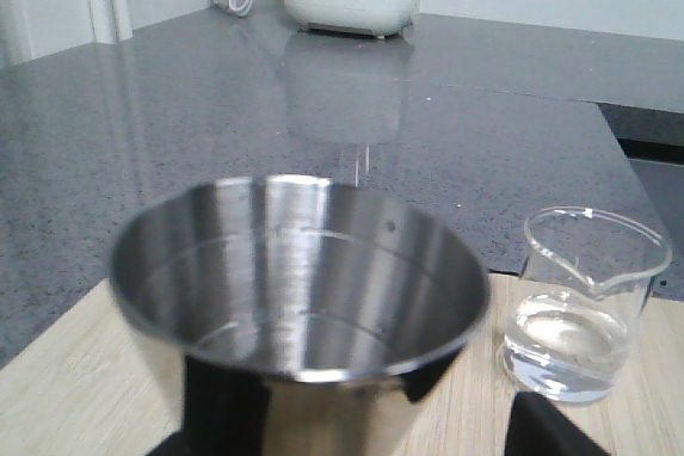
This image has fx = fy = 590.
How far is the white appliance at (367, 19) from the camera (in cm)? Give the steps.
True span ≈ 18.5 cm
Endpoints: (296, 19), (413, 19)
Span in the image = 413 - 296 = 117 px
Distance from the camera = focal length * true span / span in the image = 590 * 18.5 / 117 = 93.3 cm
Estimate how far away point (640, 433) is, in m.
0.212
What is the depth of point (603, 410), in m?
0.222
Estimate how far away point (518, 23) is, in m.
1.187
